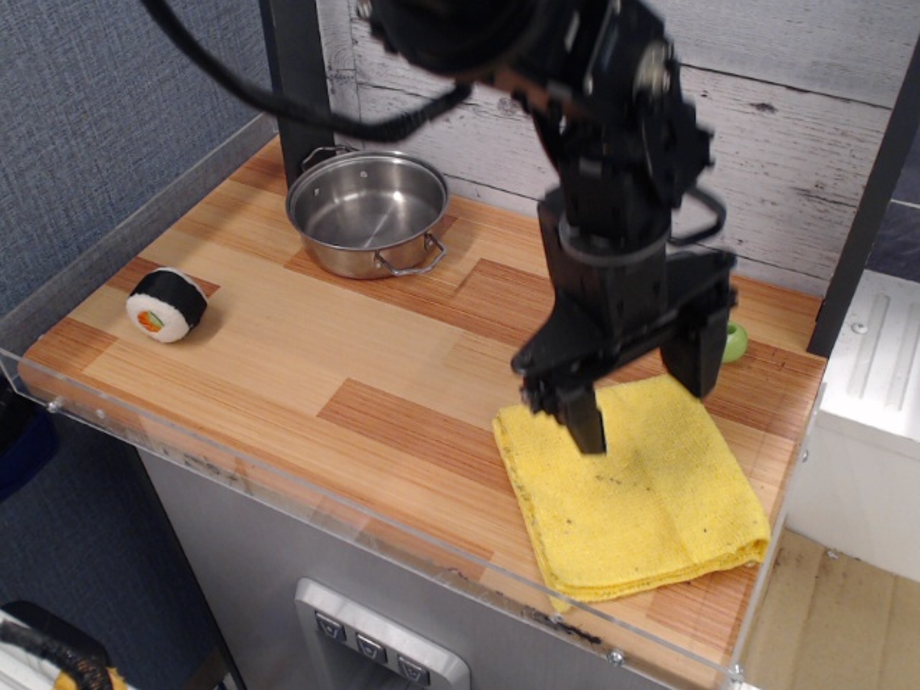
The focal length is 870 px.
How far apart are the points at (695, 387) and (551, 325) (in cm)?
8.3
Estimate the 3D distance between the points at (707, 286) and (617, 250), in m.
0.074
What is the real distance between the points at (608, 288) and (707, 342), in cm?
6.9
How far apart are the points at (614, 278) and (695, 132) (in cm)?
5.8
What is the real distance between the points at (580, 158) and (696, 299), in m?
0.099
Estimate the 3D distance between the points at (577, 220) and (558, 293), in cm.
5.6
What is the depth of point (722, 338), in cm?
37.1
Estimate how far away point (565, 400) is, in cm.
34.9
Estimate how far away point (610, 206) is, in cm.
30.1
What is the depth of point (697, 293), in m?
0.365
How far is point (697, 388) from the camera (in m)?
0.392
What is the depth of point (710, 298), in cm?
36.6
